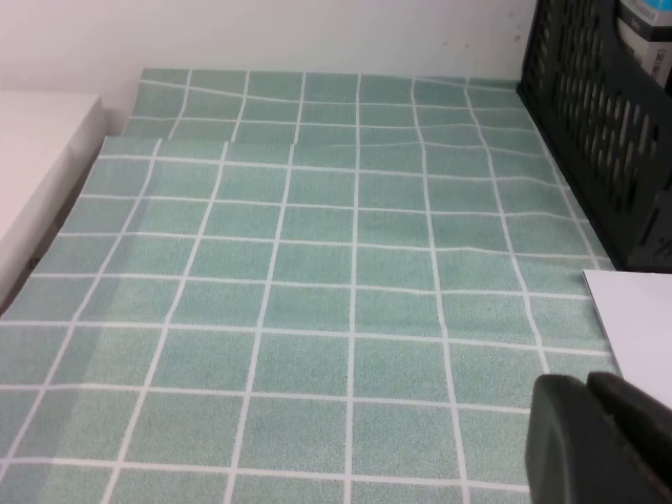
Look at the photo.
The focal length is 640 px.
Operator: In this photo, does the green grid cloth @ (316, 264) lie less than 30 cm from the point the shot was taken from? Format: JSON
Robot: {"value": false}
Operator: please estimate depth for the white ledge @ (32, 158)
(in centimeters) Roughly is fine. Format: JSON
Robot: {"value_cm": 44}
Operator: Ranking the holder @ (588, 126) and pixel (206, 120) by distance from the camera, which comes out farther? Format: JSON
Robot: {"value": "pixel (206, 120)"}
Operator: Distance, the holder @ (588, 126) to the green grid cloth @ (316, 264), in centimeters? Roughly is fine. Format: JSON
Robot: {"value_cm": 20}
